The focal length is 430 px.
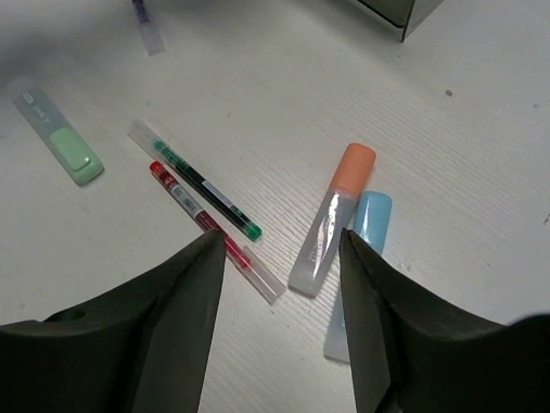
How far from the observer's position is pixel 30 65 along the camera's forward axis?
384 mm

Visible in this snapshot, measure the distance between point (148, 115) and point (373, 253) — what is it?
0.287 metres

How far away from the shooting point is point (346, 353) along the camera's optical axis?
279 mm

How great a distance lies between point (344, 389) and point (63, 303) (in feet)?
0.662

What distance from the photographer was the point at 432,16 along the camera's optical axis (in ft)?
1.258

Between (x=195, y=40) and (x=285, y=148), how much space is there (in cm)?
13.8

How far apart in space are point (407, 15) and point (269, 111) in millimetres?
148

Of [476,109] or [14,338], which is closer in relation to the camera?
[14,338]

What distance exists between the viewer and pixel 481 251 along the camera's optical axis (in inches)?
11.88

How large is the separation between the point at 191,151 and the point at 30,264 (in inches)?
5.60

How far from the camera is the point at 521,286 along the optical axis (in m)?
0.291

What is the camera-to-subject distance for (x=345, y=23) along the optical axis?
38.3 cm

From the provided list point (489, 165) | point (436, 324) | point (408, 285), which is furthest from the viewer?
point (489, 165)

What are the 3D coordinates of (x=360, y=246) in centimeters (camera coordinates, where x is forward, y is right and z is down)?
(12.7, 2.6, 1.2)

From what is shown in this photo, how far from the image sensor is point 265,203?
324 mm

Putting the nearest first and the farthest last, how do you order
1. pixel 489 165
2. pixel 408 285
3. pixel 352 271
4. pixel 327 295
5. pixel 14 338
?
pixel 14 338 < pixel 408 285 < pixel 352 271 < pixel 327 295 < pixel 489 165

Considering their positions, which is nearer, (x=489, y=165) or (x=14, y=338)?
(x=14, y=338)

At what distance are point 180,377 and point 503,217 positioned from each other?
0.288m

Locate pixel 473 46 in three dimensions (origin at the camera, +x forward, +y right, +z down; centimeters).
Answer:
(36.8, 18.0, -14.5)

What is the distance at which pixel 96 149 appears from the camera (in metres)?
0.350

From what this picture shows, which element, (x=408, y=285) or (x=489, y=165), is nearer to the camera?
(x=408, y=285)

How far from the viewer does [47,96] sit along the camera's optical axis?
0.366 m

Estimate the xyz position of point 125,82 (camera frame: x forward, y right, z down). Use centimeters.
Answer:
(37.2, -13.0, -10.8)
